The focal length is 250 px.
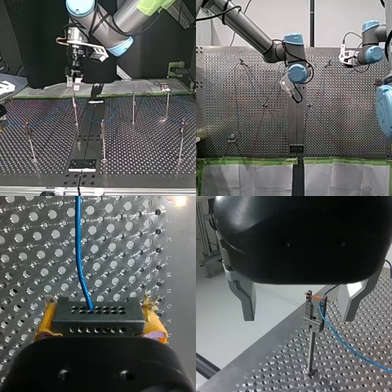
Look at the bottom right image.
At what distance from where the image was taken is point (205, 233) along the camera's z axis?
2.002m

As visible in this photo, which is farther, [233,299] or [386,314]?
[233,299]

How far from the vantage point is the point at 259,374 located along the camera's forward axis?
442 mm

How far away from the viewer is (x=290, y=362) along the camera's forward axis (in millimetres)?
468

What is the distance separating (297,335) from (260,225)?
474 mm

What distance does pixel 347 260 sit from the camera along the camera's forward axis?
0.287 feet

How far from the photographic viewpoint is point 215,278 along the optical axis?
7.209 ft

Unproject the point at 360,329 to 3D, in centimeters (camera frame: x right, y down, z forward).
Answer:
(14.7, 7.9, 55.9)

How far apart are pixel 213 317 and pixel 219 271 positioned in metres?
0.711

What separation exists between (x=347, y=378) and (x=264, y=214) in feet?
1.378

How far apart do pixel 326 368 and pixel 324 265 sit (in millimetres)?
404

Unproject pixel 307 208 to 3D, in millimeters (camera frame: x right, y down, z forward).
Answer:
(4, -25, 73)

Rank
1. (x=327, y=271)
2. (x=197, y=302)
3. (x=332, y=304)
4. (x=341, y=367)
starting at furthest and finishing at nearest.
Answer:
(x=197, y=302)
(x=332, y=304)
(x=341, y=367)
(x=327, y=271)

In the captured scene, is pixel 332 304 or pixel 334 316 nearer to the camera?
pixel 334 316

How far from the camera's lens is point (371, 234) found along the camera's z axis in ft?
0.267

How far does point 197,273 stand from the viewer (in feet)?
7.528

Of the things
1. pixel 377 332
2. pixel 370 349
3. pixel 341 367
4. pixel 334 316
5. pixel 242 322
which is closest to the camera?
pixel 341 367

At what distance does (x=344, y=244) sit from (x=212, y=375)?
1.526 ft

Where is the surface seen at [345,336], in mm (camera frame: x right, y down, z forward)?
(110, 92, 537)

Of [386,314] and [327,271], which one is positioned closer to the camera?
[327,271]

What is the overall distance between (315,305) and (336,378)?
0.147 meters

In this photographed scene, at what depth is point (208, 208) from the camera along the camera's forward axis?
2.017 metres

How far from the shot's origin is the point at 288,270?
89 millimetres
